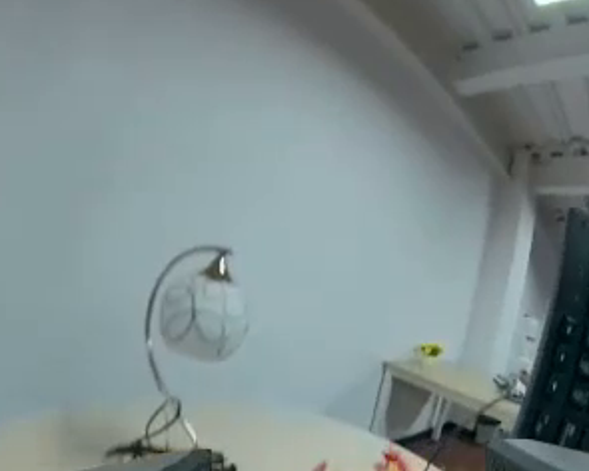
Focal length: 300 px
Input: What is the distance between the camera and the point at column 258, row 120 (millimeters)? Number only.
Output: 1283
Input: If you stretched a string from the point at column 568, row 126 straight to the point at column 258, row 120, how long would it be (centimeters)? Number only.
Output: 262.7
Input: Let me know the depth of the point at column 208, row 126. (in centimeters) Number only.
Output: 117.6
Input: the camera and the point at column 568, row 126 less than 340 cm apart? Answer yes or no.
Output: Yes
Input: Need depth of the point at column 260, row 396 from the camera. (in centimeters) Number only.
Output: 131.1
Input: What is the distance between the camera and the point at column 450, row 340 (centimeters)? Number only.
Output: 222.3
